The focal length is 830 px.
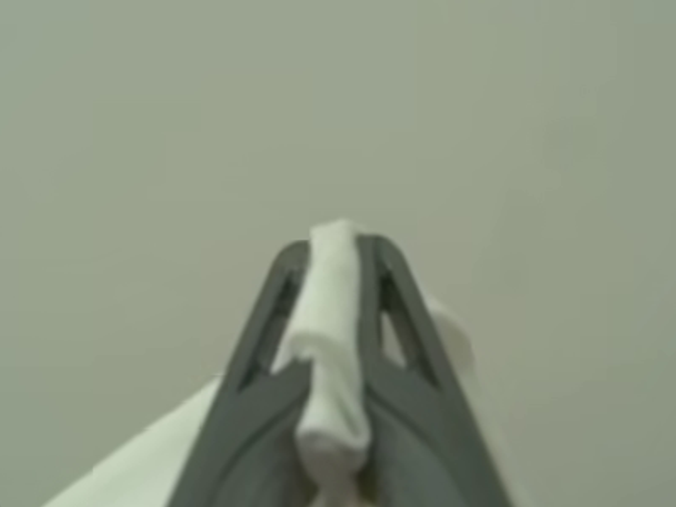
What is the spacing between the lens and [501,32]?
1.315 feet

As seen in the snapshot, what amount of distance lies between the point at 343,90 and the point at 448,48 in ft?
0.18

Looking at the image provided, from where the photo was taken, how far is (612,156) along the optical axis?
1.342 ft

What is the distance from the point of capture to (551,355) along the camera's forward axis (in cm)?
43.7

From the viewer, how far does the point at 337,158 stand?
1.390ft

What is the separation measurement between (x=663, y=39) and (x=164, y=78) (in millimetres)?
243

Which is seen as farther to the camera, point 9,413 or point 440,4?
point 9,413

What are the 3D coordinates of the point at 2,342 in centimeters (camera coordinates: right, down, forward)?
(-18.8, 5.0, 46.8)

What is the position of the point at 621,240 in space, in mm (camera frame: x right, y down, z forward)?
(139, -6, 419)

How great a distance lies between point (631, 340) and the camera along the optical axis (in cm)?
43.1

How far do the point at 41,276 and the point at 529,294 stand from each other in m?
0.26

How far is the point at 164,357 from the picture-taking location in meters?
0.46

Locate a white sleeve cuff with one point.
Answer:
(330, 352)

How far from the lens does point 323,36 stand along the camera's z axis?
409 mm

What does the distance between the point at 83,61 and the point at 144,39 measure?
35mm

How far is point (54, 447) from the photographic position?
1.582 feet
